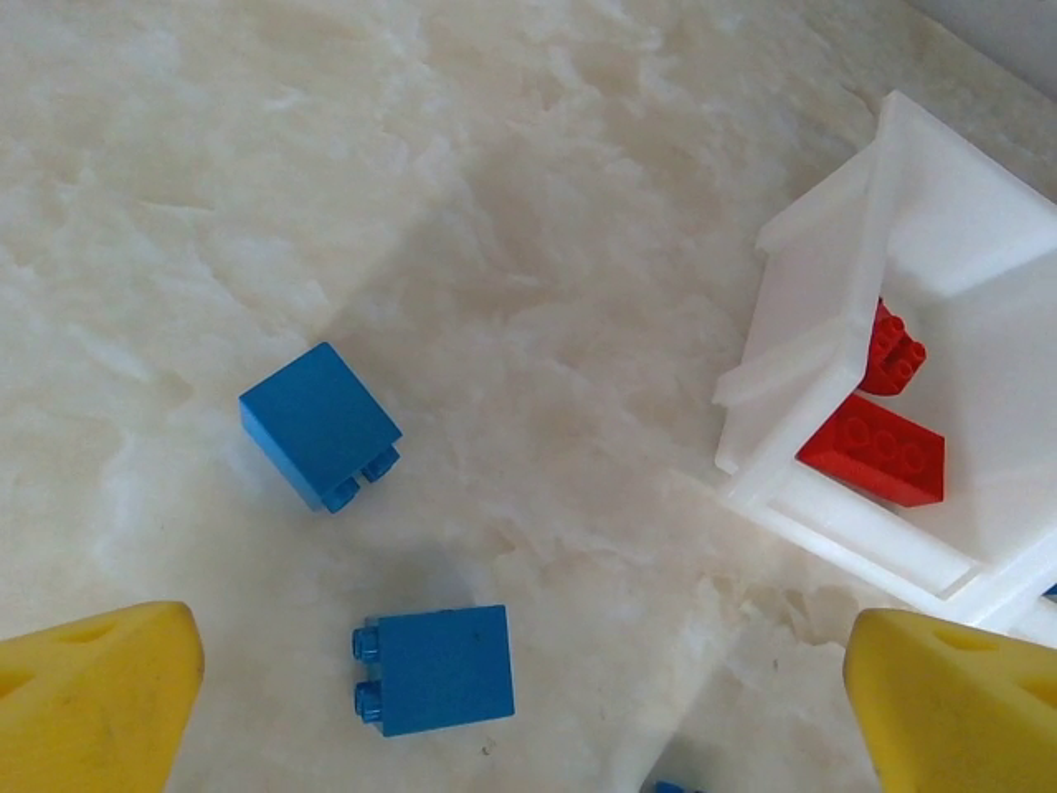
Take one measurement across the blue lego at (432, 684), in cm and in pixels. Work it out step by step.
True size ≈ 3.1 cm
Endpoints: (425, 614), (437, 727)
Size in pixels = √((437 - 425)² + (727 - 614)²) = 114 px
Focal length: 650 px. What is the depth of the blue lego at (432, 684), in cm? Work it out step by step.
Distance = focal length · true size / size in pixels = 650 · 3.1 / 114 = 17.7 cm
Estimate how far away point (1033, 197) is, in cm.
27.8
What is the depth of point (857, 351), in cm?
21.5
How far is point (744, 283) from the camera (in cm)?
31.5
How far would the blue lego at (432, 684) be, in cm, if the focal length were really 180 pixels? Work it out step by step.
Distance = focal length · true size / size in pixels = 180 · 3.1 / 114 = 4.9 cm
